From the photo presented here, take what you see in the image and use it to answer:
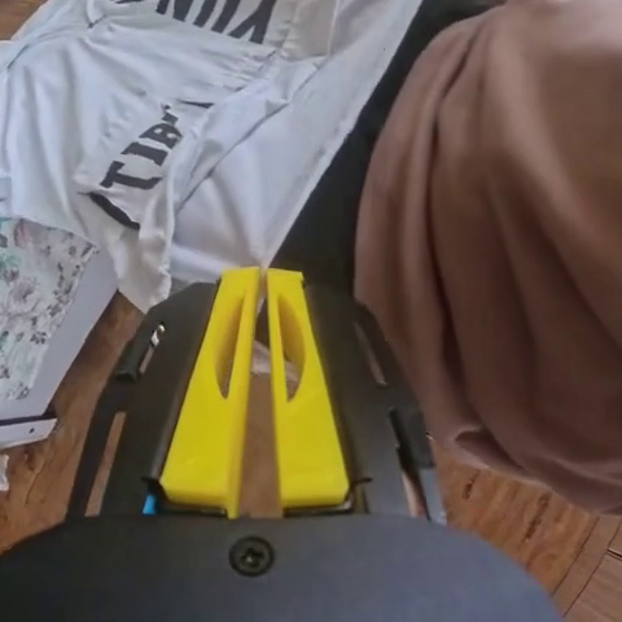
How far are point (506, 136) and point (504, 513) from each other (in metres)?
1.02

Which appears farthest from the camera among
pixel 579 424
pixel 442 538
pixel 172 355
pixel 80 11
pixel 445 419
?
pixel 80 11

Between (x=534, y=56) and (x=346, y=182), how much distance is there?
0.13 m

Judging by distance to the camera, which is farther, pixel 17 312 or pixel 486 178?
pixel 17 312

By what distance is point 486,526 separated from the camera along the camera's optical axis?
82.7 centimetres

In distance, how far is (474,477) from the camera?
2.776 ft

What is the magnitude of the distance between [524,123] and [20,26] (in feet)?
2.36

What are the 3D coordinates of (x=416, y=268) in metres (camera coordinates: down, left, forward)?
(-0.021, -0.056, 0.188)

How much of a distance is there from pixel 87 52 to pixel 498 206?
1.572 ft

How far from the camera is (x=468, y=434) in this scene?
7.92 inches

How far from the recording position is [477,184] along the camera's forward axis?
159 mm

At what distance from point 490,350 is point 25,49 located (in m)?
0.62

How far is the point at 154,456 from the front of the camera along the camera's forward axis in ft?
0.21

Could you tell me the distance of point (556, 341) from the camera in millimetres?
136

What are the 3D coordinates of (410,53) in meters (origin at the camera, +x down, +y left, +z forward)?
(-0.193, -0.082, 0.233)

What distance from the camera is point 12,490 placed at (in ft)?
2.34

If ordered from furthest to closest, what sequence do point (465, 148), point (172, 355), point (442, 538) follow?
point (465, 148) > point (172, 355) > point (442, 538)

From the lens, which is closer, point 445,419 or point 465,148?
point 465,148

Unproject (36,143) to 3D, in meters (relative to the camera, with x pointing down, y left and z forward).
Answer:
(-0.182, 0.303, 0.303)

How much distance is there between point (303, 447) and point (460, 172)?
0.509ft

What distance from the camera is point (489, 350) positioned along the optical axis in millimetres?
165

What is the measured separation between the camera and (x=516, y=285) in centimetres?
14.9

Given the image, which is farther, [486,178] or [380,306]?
[380,306]
